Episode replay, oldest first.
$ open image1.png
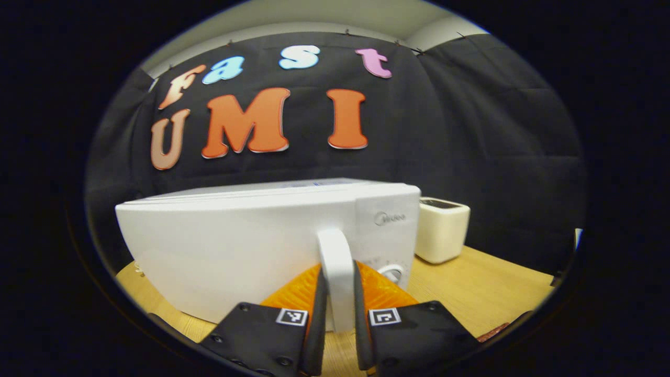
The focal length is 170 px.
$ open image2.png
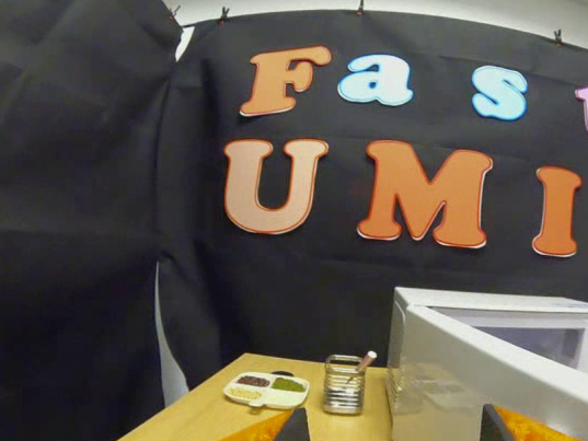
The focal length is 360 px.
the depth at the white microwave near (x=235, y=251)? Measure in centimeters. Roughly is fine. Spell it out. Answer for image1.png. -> eleven centimetres
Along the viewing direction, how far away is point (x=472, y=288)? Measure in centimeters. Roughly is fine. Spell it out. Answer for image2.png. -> eighty-seven centimetres
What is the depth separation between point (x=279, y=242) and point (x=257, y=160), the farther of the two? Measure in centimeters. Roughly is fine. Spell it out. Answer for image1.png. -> forty-seven centimetres
